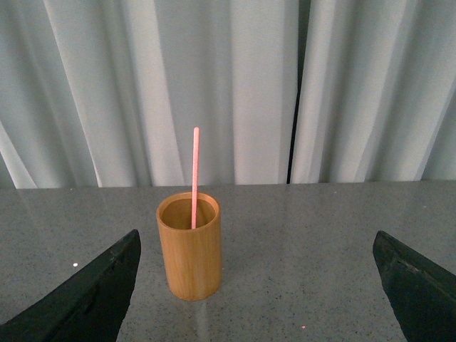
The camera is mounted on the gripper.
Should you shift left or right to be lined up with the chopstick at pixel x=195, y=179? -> left
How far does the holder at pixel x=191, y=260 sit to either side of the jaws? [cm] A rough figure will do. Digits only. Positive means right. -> -5
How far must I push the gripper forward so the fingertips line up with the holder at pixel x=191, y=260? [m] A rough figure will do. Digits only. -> 0.18
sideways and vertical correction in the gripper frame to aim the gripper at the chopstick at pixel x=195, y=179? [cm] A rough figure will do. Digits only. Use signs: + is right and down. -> -5, 13
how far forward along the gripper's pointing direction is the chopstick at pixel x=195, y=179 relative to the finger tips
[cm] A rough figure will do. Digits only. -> 26
